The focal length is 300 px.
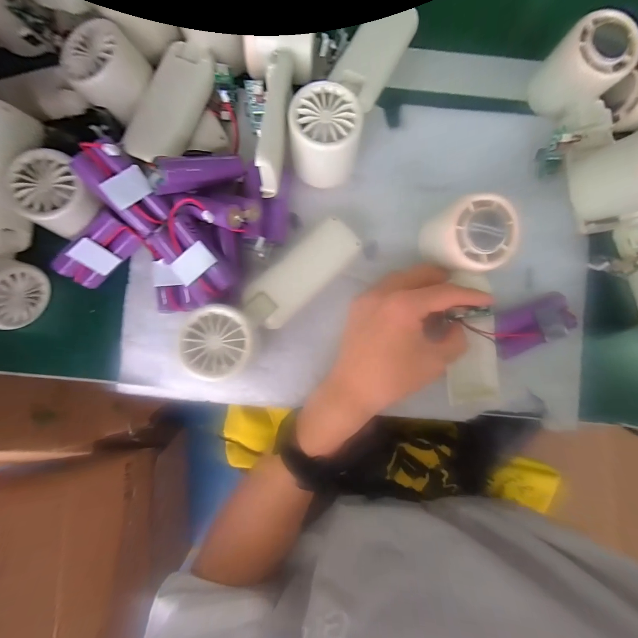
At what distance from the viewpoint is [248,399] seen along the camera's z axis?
26.7cm

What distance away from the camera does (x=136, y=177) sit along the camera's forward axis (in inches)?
8.93

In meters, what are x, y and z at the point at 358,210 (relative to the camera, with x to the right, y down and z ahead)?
(0.035, -0.099, 0.272)

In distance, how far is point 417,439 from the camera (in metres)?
0.33

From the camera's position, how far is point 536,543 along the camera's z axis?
23.3cm

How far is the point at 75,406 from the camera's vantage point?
524mm

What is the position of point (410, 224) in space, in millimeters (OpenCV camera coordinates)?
(82, -85, 269)

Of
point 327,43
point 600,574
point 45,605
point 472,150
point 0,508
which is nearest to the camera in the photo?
point 600,574

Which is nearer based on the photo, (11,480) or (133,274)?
(133,274)

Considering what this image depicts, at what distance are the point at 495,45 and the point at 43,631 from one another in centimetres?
138.6

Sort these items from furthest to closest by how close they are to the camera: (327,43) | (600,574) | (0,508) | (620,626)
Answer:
(0,508), (327,43), (600,574), (620,626)

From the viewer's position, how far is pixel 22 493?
490mm

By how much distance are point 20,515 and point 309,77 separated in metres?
0.76

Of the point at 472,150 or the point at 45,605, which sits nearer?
the point at 472,150

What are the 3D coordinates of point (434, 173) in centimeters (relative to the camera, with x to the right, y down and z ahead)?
(10.7, -13.4, 27.8)

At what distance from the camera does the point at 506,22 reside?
1.940ft

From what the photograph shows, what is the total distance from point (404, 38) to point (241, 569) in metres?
0.46

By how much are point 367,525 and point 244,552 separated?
0.347 ft

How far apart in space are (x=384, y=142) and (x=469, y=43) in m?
0.63

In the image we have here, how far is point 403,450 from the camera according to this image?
1.053ft

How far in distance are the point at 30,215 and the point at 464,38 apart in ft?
2.79

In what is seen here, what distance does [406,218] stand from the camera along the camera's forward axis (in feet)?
0.88

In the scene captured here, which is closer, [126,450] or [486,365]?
[486,365]
